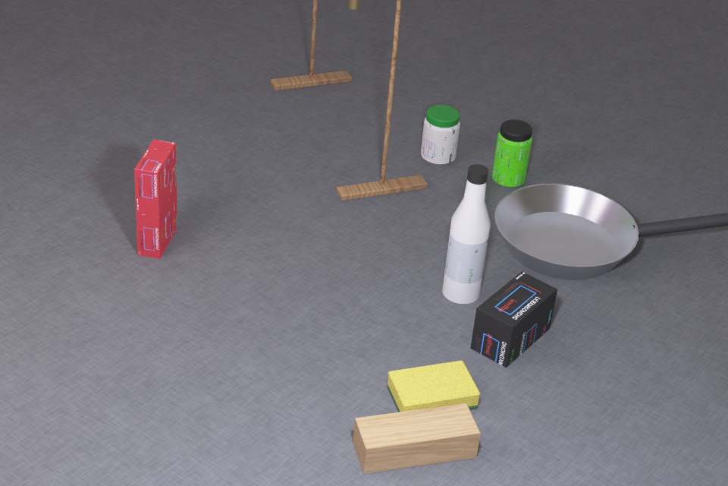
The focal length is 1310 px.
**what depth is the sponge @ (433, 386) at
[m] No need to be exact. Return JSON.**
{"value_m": 1.9}

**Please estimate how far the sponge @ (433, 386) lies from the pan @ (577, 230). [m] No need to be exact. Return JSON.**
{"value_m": 0.5}

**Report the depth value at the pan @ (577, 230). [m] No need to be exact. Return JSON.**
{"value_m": 2.2}

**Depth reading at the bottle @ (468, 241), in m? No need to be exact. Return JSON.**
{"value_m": 2.0}

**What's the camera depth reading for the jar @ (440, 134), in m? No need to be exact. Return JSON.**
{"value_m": 2.3}

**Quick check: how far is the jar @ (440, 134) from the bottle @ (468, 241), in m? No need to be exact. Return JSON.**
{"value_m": 0.4}

